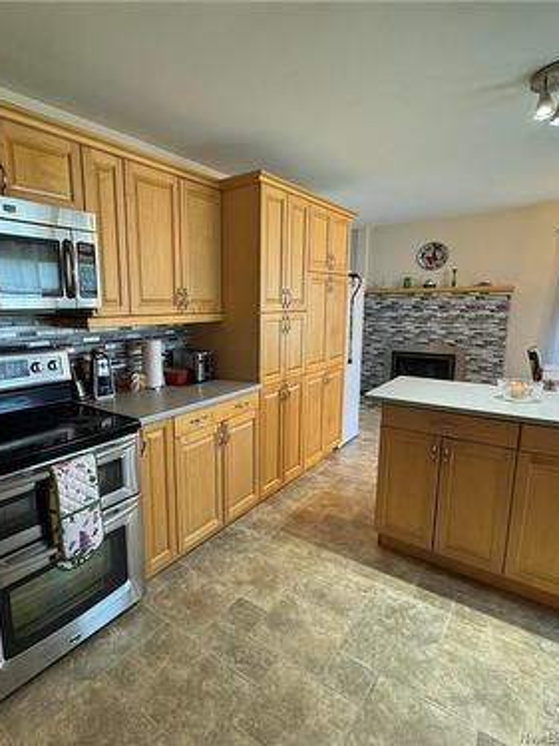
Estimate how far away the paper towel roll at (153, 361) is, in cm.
250.8
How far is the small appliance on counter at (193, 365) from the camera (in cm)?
274.4
